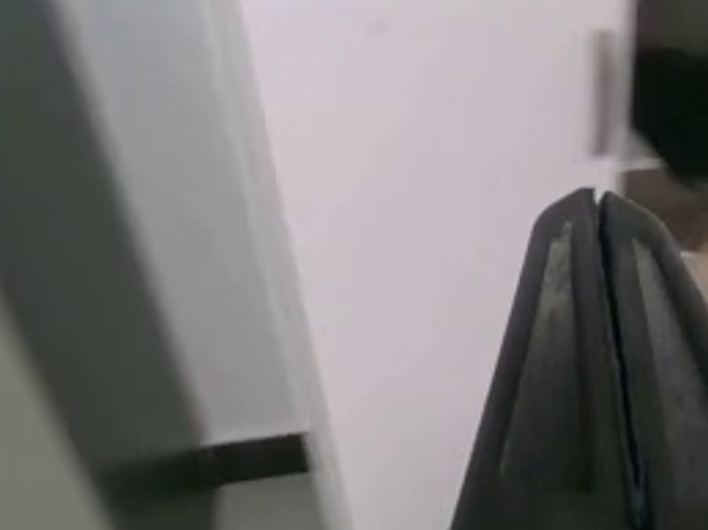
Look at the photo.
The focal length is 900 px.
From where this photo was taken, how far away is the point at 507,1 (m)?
0.533

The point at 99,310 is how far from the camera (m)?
0.842

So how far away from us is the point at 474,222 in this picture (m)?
0.635

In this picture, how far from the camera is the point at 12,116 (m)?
0.704

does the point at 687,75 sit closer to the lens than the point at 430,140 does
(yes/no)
no

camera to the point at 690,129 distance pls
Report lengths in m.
0.680

